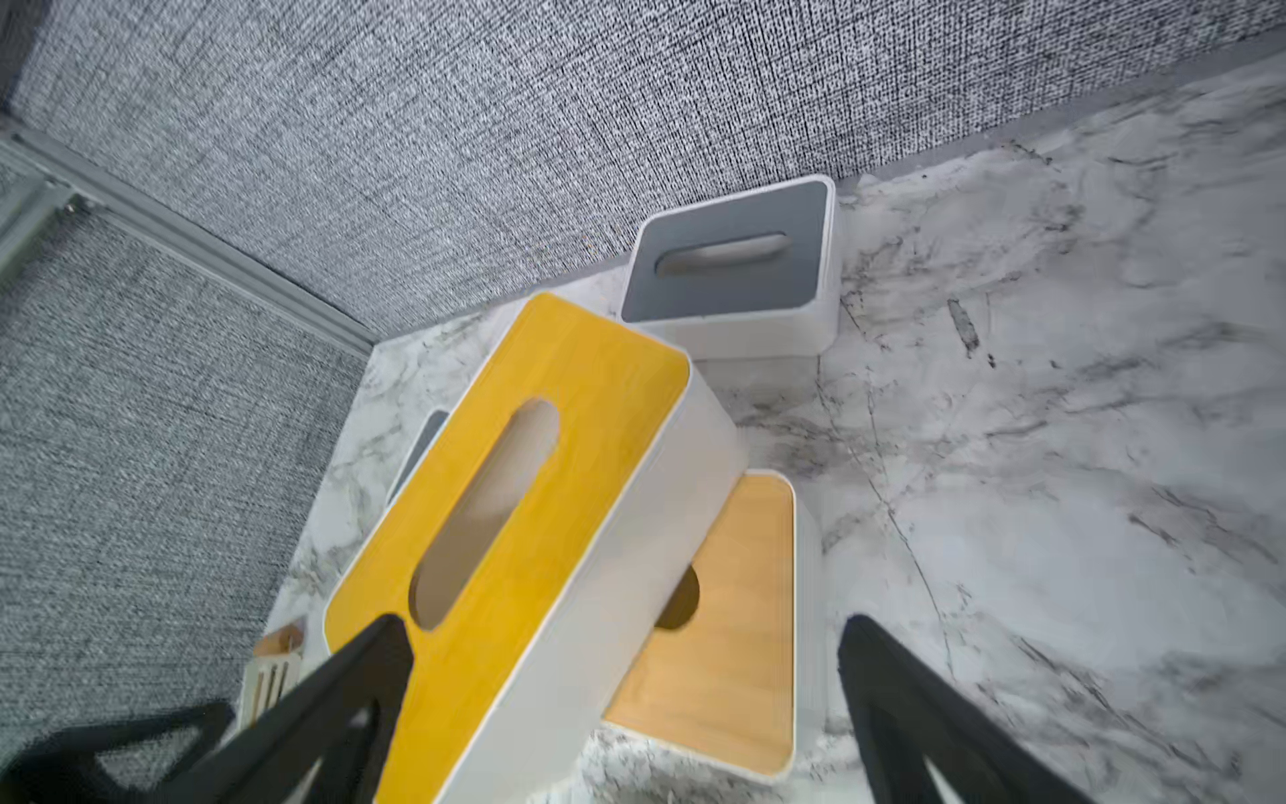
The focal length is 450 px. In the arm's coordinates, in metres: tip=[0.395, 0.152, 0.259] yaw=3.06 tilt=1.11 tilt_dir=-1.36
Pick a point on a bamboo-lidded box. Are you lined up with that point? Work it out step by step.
Bamboo-lidded box: at (730, 628)
Going straight down, the gripper lands at: (791, 675)
Offset right in the picture ≈ -0.026 m
Offset up in the picture ≈ 0.019 m
Picture right, in the arm's axes = (cos(yaw), sin(yaw)) = (cos(3.06), sin(3.06)) = (-0.997, 0.082)
Picture up, in the arm's axes = (-sin(yaw), cos(yaw)) = (-0.082, -0.997)
Move = offset right · picture right + offset up · picture up = -0.026 · (-0.997, 0.082) + 0.019 · (-0.082, -0.997) = (0.024, -0.021) m
Goal = tip + move = (0.395, 0.152) + (0.024, -0.021) = (0.419, 0.131) m
Length of the move = √(0.024² + (-0.021)²) = 0.032 m
Lined up (within 0.02 m)? 0.032 ≥ 0.02, so no
